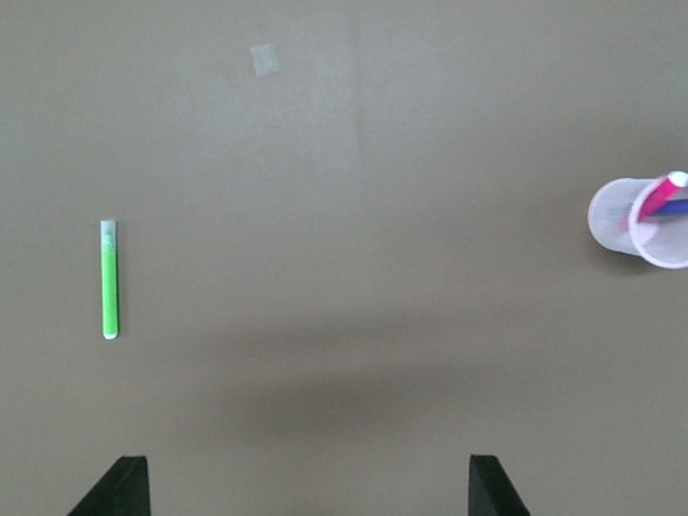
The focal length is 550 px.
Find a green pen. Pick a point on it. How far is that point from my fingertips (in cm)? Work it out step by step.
Where the fingertips would meet: pixel (310, 466), depth ≈ 16.4 cm
Green pen: pixel (111, 281), depth ≈ 60.2 cm
Ahead = object depth - fingertip depth = 60.2 - 16.4 = 43.8 cm
Right of the fingertips ≈ -24.9 cm
Down from the fingertips ≈ -4.0 cm
Total distance = sqrt(ahead^2 + right^2 + down^2) = sqrt(43.8^2 + (-24.9)^2 + (-4.0)^2) = 50.5 cm
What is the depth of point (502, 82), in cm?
58.9
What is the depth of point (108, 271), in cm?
60.0
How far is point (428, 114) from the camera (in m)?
0.592
